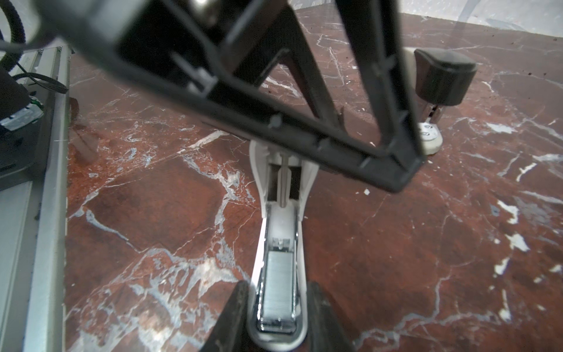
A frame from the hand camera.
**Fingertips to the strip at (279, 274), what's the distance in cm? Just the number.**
1.0

